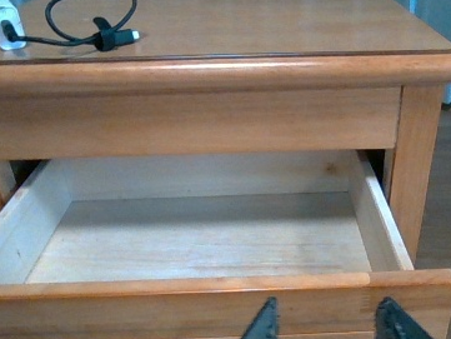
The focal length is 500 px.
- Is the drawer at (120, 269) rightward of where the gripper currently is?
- no
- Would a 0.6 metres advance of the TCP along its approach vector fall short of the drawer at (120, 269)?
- no
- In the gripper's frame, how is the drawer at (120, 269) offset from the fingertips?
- left: 0.163 metres, down: 0.233 metres, forward: 0.307 metres
